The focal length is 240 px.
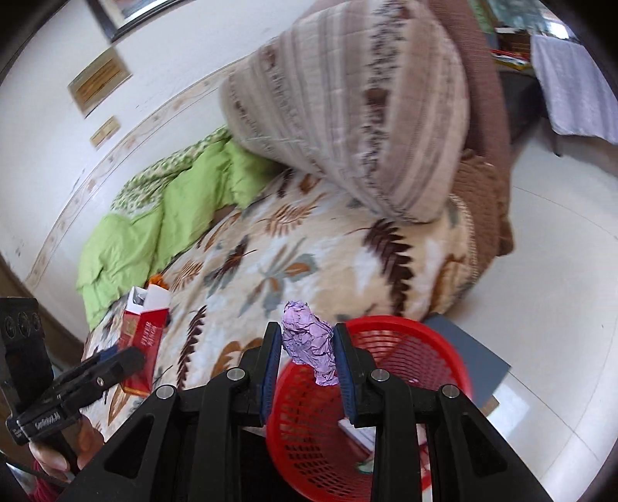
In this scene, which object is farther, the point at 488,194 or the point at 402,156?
the point at 488,194

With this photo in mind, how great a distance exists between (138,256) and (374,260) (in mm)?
817

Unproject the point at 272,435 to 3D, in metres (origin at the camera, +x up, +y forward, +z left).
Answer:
(-0.180, 0.204, 0.034)

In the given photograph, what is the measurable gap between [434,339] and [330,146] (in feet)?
0.96

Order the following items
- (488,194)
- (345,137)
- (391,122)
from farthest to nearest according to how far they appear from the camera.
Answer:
(488,194)
(345,137)
(391,122)

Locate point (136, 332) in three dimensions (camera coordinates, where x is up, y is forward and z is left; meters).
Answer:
(-0.054, 0.153, 0.138)

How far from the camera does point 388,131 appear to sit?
212 millimetres

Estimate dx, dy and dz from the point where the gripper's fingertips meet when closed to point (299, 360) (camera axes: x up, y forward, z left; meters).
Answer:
(-0.015, -0.007, 0.004)

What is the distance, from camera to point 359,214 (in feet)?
1.35

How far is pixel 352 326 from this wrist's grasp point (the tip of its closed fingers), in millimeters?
148

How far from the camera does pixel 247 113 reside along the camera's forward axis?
0.54m

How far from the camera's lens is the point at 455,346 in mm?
328

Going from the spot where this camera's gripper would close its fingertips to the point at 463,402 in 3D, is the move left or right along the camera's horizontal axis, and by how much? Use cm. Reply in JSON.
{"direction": "right", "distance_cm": 5.2}

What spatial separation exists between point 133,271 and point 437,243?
3.063 ft

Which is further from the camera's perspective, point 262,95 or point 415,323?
point 262,95

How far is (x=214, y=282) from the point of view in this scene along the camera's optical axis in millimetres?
512

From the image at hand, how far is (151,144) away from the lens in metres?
0.86

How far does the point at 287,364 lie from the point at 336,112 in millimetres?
321

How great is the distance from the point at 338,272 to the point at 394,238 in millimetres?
99

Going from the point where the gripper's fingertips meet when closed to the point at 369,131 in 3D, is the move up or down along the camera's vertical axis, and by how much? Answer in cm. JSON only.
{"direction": "up", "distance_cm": 18.8}

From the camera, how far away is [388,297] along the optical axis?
307 mm

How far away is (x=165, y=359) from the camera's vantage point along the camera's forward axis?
0.39 metres

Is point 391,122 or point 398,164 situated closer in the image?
point 391,122

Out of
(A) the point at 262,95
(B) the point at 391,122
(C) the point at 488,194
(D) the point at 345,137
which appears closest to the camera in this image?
(B) the point at 391,122

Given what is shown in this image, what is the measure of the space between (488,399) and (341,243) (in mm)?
360

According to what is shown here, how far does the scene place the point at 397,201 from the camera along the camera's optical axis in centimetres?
27.7

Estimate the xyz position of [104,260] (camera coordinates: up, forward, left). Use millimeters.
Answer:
(25, 697, 799)
